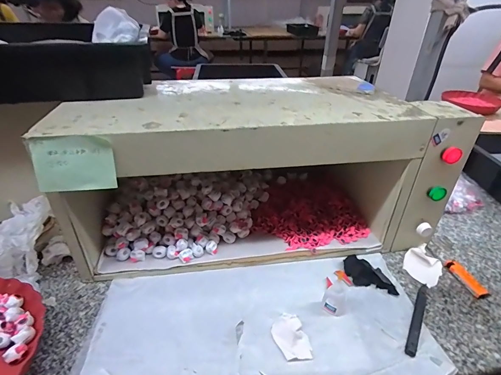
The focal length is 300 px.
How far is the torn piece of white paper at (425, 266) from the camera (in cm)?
56.9
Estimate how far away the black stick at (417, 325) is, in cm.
47.8
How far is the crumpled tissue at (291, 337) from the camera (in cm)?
44.6
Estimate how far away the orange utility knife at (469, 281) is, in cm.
54.7
